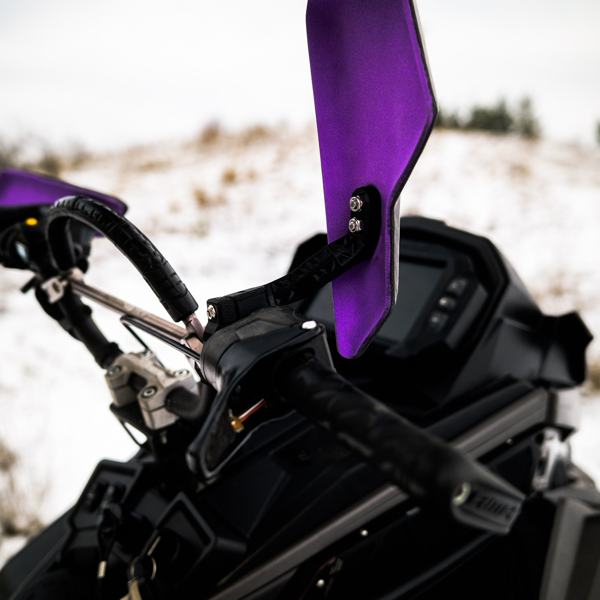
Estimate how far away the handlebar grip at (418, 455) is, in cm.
41.4
